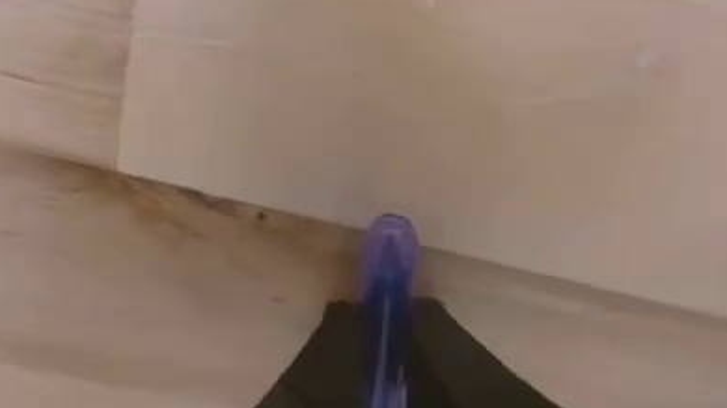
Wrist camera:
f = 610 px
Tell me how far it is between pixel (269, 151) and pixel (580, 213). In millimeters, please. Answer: approx 55 mm
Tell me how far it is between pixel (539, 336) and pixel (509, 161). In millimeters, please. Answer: approx 38 mm
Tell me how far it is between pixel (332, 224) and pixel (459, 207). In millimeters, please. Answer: approx 22 mm
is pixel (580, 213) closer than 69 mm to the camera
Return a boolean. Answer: false
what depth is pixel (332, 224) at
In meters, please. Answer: Roughly 0.107 m.
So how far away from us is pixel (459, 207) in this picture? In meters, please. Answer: Estimated at 0.107 m.
